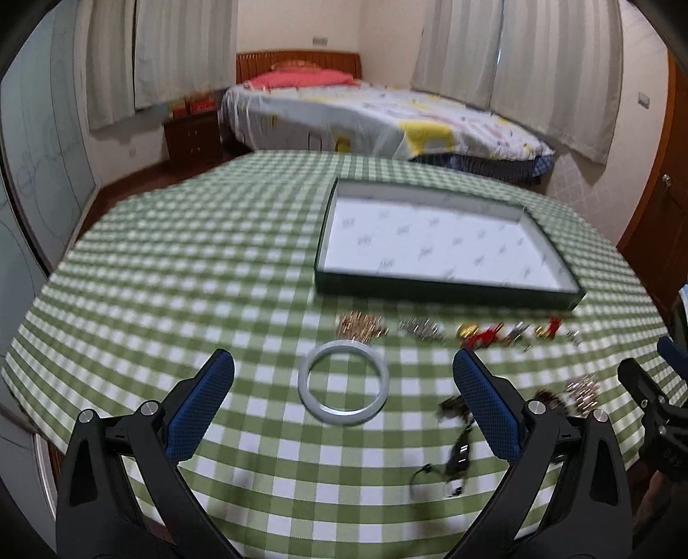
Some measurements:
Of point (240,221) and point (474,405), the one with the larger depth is point (240,221).
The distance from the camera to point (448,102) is 149.4cm.
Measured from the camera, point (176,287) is 25.0cm away.
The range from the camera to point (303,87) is 162.7cm.
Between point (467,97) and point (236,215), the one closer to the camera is point (236,215).
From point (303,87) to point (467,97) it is 123.1cm.
